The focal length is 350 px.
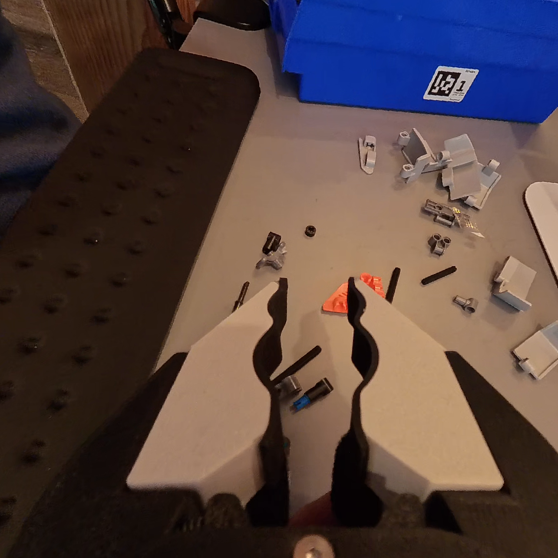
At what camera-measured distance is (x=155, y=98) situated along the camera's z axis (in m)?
0.28

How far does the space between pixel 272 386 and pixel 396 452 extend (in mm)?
126

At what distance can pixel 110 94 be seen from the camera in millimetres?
276

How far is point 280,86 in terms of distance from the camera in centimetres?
34.1

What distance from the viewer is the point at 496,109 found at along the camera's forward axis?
0.34 metres

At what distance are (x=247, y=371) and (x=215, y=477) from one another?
2.8 centimetres

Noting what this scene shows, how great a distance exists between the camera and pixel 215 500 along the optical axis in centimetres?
5.7

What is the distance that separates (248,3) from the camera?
39.7 cm

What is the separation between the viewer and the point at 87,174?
9.19 inches

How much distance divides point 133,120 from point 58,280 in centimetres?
12.9

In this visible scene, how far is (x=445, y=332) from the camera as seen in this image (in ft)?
0.72

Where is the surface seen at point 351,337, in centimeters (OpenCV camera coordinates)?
(4.7, 3.8, 21.3)

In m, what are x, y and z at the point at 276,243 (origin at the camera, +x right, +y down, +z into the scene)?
(0.001, -0.021, 0.239)

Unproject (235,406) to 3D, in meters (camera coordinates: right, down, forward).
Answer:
(-0.009, 0.029, 0.076)

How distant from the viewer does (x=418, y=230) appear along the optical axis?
0.27 metres
